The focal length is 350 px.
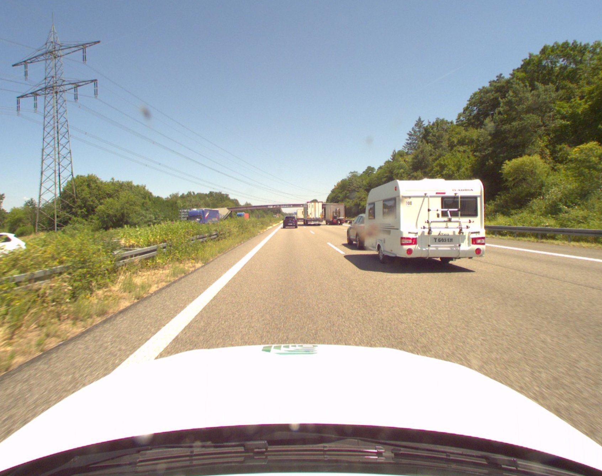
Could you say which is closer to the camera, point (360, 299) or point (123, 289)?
point (360, 299)

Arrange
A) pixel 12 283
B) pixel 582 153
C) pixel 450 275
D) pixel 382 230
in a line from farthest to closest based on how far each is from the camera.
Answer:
pixel 582 153, pixel 382 230, pixel 450 275, pixel 12 283

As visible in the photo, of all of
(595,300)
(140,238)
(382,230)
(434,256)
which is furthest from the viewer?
(382,230)

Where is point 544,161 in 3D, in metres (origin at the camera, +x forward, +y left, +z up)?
(26.71, -18.35, 5.79)

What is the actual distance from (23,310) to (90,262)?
237 cm

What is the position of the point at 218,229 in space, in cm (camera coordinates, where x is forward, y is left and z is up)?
(1969, 484, 52)

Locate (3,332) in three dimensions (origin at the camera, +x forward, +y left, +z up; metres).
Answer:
(4.13, 3.64, -1.13)

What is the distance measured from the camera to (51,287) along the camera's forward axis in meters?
4.92

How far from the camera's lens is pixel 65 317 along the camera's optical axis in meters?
5.12

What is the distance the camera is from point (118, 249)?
7.83 meters

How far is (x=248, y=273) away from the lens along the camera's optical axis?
930cm

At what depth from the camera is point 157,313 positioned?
18.1 feet

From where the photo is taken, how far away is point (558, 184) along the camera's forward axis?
27.3m

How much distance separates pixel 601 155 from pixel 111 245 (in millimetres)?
26746

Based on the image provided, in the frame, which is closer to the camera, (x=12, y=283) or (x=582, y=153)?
(x=12, y=283)

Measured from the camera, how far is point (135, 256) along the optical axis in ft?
29.9

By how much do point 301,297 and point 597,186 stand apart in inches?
950

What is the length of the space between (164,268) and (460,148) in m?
45.1

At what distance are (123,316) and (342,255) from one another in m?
9.04

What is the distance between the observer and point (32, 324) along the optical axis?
15.6 feet

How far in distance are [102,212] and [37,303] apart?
6529cm

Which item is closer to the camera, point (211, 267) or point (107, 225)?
point (211, 267)

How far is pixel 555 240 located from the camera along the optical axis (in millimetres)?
18262
